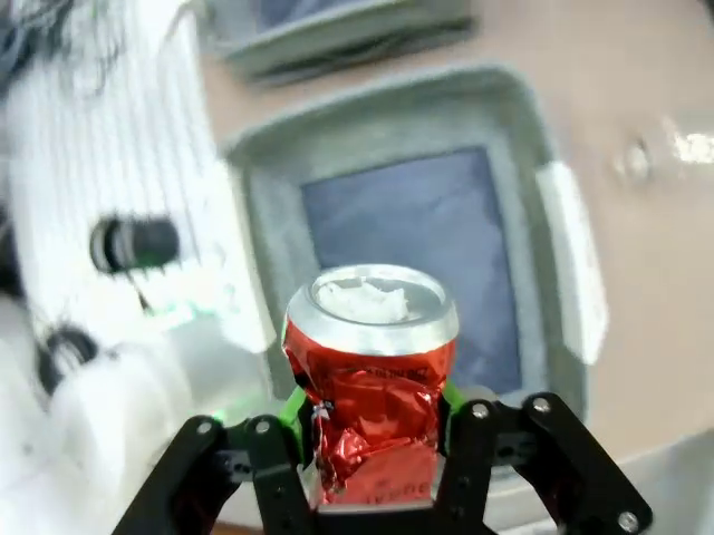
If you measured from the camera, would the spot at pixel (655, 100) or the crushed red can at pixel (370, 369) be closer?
The crushed red can at pixel (370, 369).
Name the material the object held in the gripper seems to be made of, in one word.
Metal
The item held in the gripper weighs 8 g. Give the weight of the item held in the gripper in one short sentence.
The item held in the gripper weighs 8 g.
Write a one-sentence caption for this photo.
A black robotic gripper holds up a crumpled drink container above a grey bin.
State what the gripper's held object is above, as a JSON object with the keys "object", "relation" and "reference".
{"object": "crushed can", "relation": "above", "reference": "grey bin"}
